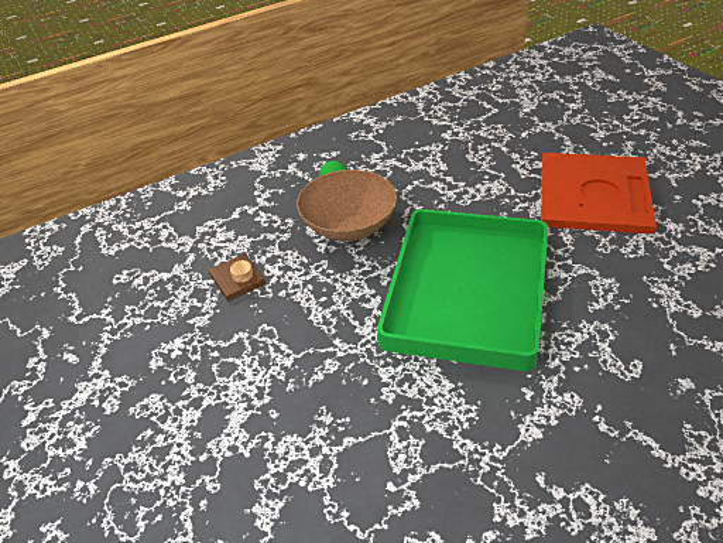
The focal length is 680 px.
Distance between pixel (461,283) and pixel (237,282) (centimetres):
29
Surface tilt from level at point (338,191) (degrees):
51
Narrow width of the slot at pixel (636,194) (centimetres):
2
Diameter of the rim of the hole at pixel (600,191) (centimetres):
5
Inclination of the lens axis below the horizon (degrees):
43
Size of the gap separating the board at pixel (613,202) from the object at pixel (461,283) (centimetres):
2
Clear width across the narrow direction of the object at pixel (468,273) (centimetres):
17
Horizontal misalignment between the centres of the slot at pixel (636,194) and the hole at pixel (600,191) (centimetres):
5
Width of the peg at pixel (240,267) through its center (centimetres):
3
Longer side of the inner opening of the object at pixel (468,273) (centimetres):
23
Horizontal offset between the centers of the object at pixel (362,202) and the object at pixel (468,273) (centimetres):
20
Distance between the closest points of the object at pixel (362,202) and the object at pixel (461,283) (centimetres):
3
